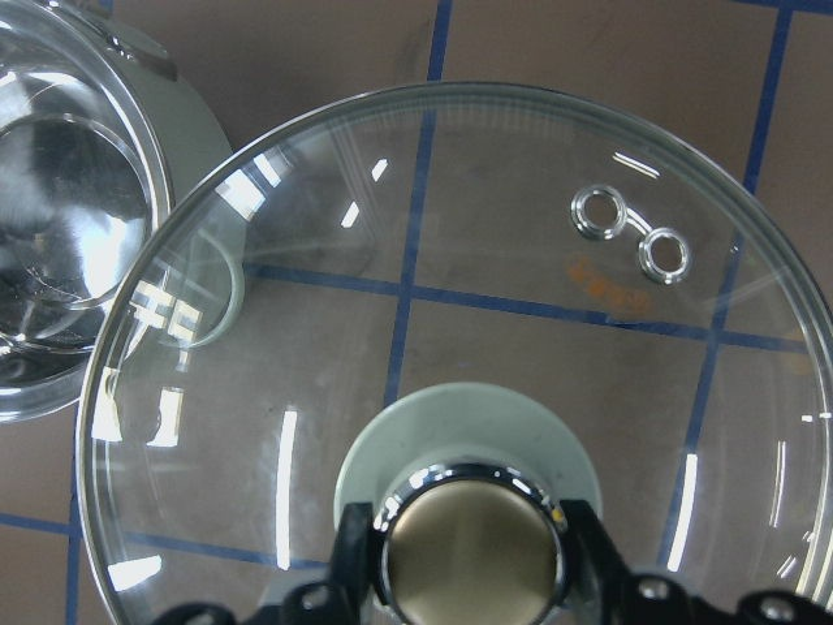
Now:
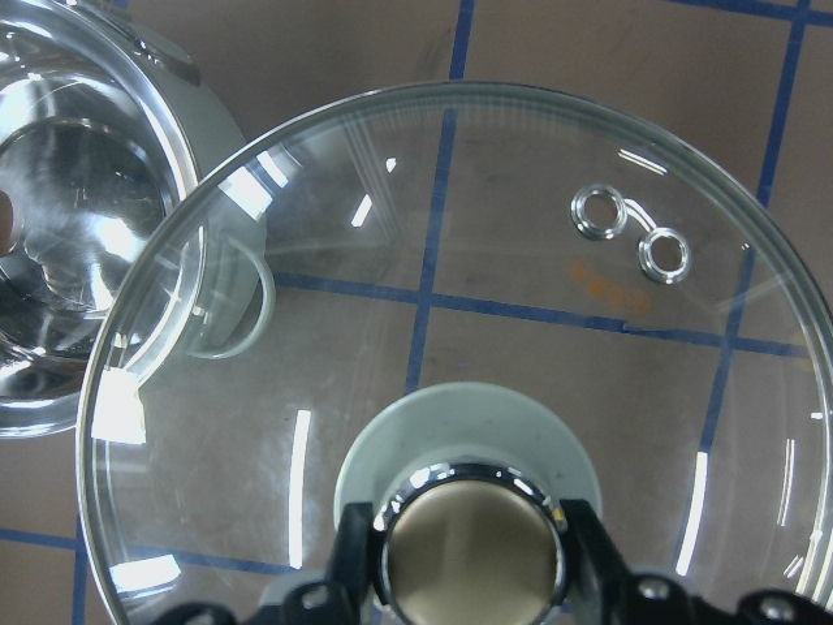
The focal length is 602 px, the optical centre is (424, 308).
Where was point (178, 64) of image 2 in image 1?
[154, 59]
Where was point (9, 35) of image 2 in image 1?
out of view
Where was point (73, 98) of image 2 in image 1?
[54, 94]
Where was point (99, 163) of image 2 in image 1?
[84, 157]
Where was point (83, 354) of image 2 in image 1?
[66, 344]
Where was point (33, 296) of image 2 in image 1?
[22, 286]
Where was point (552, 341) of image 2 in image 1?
[534, 334]
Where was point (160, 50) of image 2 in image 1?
[134, 46]
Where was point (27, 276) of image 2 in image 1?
[17, 267]
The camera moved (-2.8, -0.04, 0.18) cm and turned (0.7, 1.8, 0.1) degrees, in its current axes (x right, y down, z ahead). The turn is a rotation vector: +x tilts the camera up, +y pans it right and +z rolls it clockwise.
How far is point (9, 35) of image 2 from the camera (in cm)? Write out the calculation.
Match in image 1: out of view, so can't triangulate
Estimated depth ≈ 32.4 cm
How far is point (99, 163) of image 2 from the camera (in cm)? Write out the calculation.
Match in image 1: (84, 157)
Lens distortion: small
With the camera's turn undone = (84, 157) rotated by (-0.7, -1.8, -0.1) degrees = (59, 163)
Parallax in x = 59 - 99 = -40 px
Pixels from centre = 59 - 424 = -365 px
Depth = (focal length × move right - pixels from centre × move ahead) / parallax = (602 × (-2.8) - (-365) × 0.18) / (-40) = (-1685.6 - (-65.7)) / (-40) = -1619.9 / (-40) = 40.5 cm
